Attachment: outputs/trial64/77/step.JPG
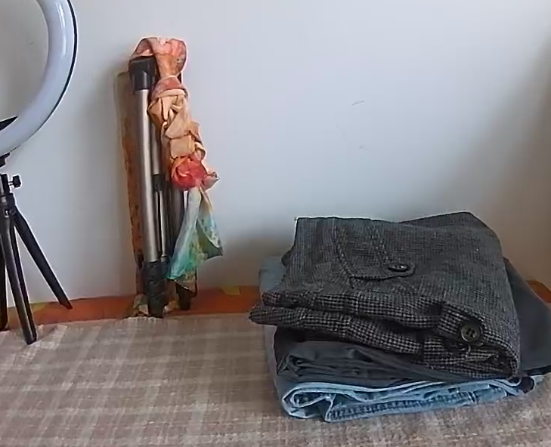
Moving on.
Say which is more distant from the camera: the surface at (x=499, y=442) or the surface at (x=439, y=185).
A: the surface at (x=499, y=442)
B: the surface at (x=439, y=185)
B
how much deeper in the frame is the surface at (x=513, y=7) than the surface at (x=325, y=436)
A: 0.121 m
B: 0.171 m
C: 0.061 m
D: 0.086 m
B
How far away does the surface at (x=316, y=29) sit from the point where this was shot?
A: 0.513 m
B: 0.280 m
A
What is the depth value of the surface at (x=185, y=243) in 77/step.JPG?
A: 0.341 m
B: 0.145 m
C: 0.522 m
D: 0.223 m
C
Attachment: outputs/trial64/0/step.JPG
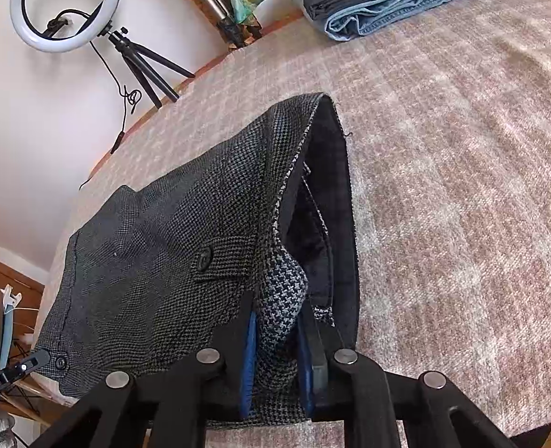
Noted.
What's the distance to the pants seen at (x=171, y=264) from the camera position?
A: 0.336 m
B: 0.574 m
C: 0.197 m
C
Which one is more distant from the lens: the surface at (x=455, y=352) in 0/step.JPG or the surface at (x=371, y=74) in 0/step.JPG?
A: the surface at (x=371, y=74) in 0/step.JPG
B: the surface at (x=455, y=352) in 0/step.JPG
A
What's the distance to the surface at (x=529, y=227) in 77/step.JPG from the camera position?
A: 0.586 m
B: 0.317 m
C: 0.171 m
A
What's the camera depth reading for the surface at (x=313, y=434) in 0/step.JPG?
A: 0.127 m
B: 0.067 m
A
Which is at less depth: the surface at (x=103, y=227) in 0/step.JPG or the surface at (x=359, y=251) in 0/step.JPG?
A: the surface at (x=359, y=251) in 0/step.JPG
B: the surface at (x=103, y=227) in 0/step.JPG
A
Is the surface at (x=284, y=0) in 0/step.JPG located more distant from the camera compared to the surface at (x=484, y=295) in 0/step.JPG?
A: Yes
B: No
A
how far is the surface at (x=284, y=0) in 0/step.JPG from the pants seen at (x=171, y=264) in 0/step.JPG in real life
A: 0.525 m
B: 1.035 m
A
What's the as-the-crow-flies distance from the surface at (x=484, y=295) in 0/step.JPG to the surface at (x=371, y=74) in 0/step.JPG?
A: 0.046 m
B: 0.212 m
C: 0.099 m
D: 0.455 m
B
